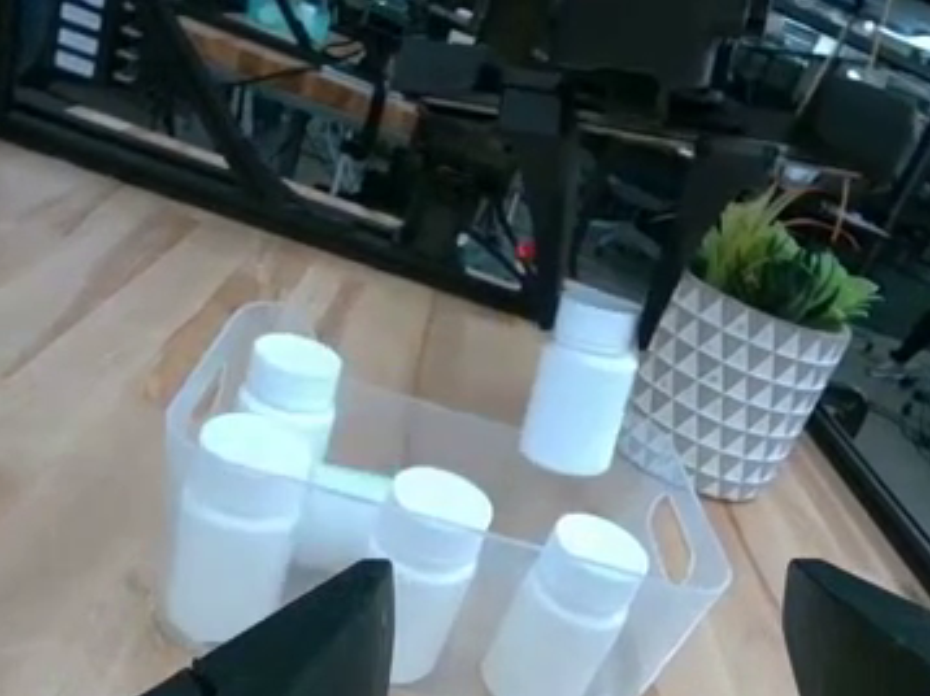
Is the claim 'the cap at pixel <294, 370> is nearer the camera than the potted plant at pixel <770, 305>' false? No.
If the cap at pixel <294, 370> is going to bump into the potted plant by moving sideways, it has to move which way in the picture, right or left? Right.
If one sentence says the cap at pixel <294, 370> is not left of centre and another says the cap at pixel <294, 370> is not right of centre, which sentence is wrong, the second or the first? The first.
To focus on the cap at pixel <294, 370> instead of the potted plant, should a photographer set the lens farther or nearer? Nearer.
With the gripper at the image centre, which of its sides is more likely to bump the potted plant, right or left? Right.
